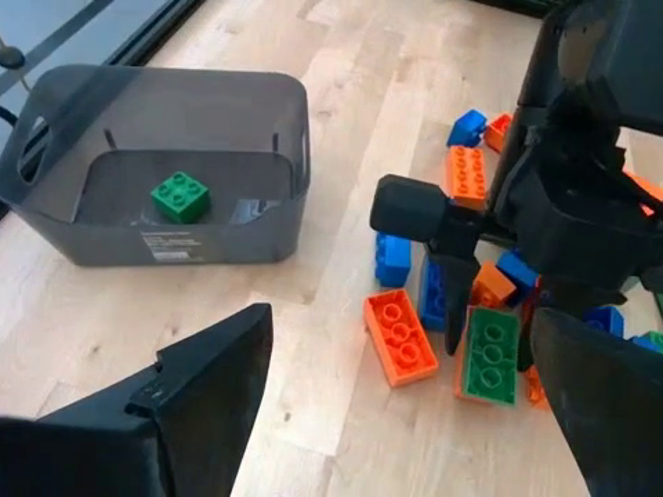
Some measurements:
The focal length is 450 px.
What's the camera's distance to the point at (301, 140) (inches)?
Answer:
~14.1 in.
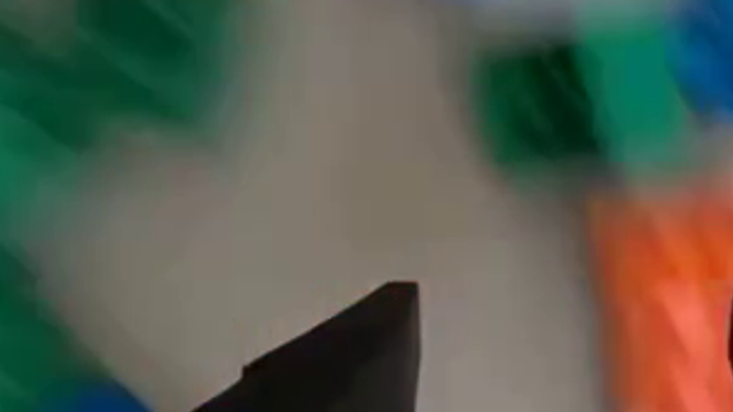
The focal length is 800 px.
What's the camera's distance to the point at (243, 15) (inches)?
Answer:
~6.1 in.
